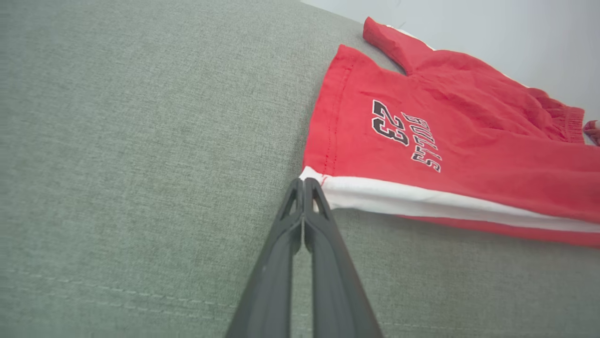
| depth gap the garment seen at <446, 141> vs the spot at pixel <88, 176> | 3.4 in |
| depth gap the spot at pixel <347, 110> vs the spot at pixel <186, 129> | 1.4 in |
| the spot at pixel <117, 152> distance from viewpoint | 5.0 in |
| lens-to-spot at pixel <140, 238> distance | 4.4 in |
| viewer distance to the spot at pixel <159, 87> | 6.1 in |
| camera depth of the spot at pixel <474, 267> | 6.1 in |
